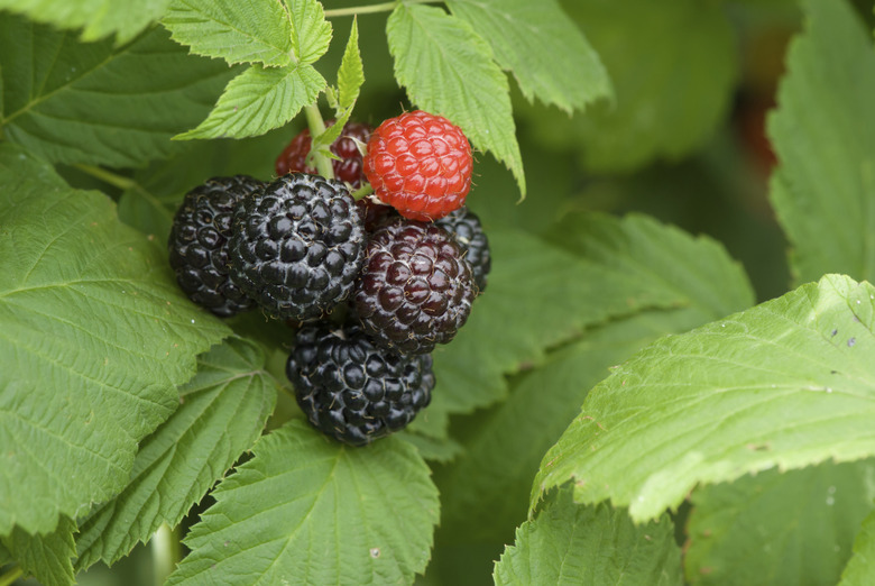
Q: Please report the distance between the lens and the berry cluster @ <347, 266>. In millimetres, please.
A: 123 millimetres.
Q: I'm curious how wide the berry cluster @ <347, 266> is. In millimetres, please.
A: 33 millimetres.
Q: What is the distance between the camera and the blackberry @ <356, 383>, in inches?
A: 5.1 inches.
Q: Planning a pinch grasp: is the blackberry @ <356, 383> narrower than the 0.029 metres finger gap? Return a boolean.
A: True
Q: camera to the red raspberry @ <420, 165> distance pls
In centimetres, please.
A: 12.3 centimetres.
